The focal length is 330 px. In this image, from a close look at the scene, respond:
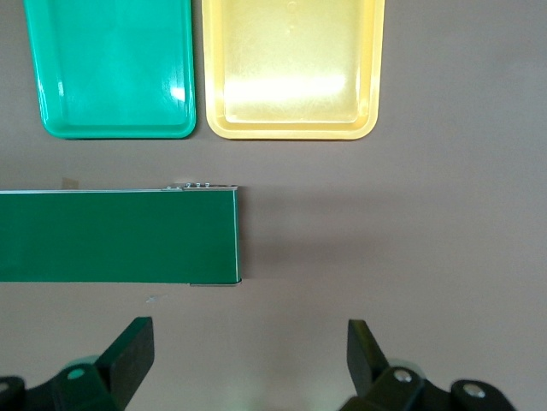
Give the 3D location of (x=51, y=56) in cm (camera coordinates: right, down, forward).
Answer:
(-36.1, -24.3, 52.7)

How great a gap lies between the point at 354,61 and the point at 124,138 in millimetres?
397

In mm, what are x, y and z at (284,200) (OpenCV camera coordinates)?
(14, -11, 568)

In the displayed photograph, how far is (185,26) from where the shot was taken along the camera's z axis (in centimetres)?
50.1

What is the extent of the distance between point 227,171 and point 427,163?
33.3cm

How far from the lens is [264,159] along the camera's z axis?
554mm

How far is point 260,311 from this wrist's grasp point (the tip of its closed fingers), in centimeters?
47.0

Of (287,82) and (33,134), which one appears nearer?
(287,82)

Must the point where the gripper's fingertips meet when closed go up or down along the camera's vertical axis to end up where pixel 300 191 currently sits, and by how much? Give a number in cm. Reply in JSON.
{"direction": "up", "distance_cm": 8.6}

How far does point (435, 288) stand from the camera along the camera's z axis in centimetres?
59.1

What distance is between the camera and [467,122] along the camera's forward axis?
52.8 centimetres

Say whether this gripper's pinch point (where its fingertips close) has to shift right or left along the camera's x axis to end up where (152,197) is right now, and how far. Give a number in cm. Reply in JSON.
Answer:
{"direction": "left", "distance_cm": 17.7}

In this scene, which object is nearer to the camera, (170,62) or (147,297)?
(170,62)

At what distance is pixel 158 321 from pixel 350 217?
1.343 ft

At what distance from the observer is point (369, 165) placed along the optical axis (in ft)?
1.80

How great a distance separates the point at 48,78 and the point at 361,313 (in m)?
0.67

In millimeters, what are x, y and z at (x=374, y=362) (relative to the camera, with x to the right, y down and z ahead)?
(34, 54, 114)

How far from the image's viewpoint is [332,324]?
0.61 meters

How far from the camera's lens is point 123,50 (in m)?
0.53

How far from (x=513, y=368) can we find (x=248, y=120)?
66.8 cm

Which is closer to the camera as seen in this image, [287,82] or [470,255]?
[287,82]

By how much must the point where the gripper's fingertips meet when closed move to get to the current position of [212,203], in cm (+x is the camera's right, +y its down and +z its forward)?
(-8.5, -6.5, 34.0)

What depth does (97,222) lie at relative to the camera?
51.5cm

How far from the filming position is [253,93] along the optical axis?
531mm

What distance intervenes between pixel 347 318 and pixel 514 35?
0.53m
